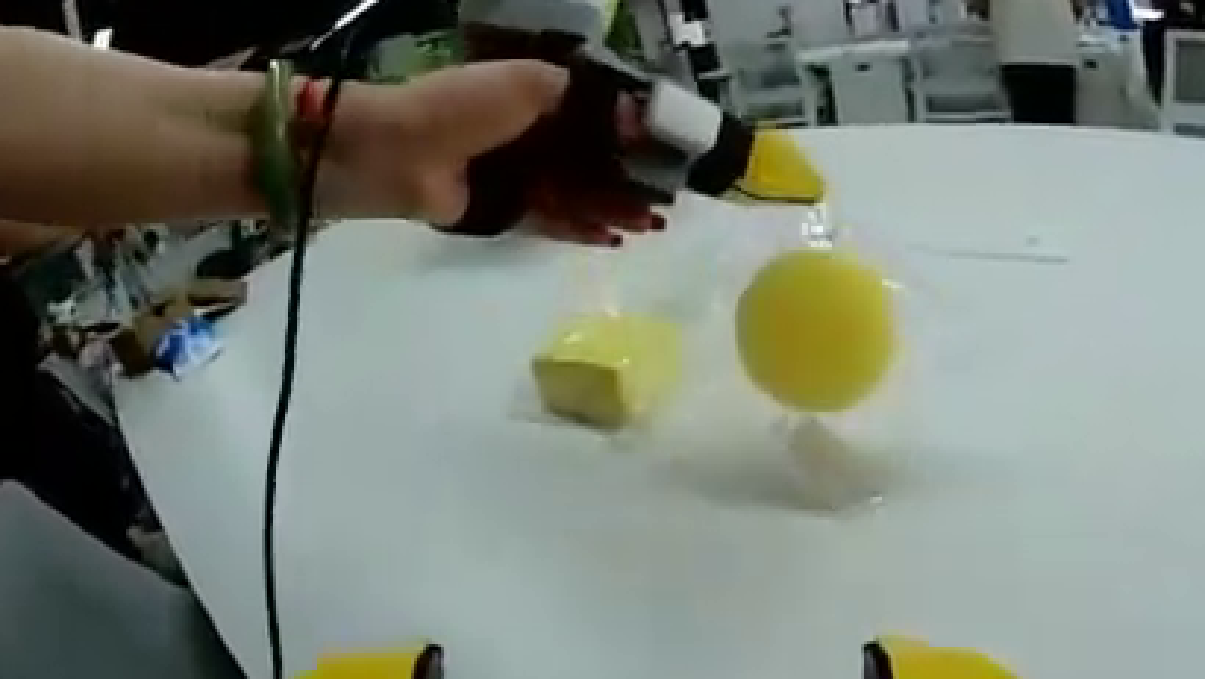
Ignore everything else; how wide is the round yellow silicone block seen at (818, 307)? Measure in meters.
The round yellow silicone block seen at (818, 307) is approximately 0.076 m in width.
How much jaw opening does the squarish yellow silicone block seen at (609, 365) require? Measure in meters.
The squarish yellow silicone block seen at (609, 365) is roughly 0.100 m across.
what is distance between the round yellow silicone block seen at (818, 307) and the squarish yellow silicone block seen at (609, 365)
Measure in meters.
The vector from the round yellow silicone block seen at (818, 307) to the squarish yellow silicone block seen at (609, 365) has a length of 0.150 m.
Which is at a greater distance from the camera, the round yellow silicone block seen at (818, 307) or the squarish yellow silicone block seen at (609, 365)?
Between the round yellow silicone block seen at (818, 307) and the squarish yellow silicone block seen at (609, 365), the more distant from the lens is the squarish yellow silicone block.
